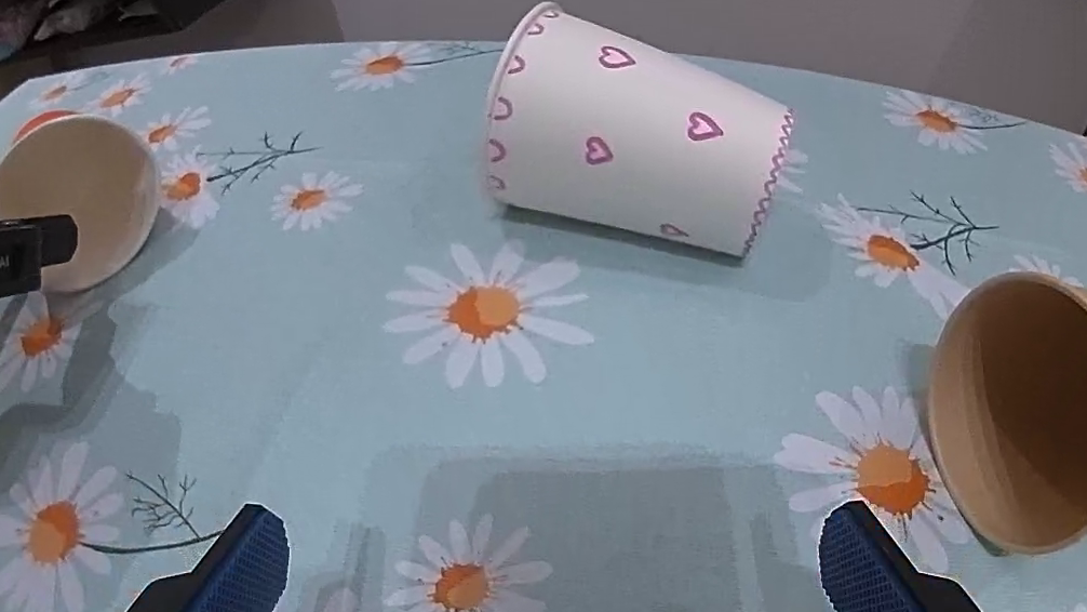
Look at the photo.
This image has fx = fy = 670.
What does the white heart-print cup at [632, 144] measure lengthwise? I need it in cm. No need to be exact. about 9 cm
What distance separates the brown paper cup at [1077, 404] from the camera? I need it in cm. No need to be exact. about 15 cm
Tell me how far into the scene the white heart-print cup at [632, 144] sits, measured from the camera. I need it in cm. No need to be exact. about 19 cm
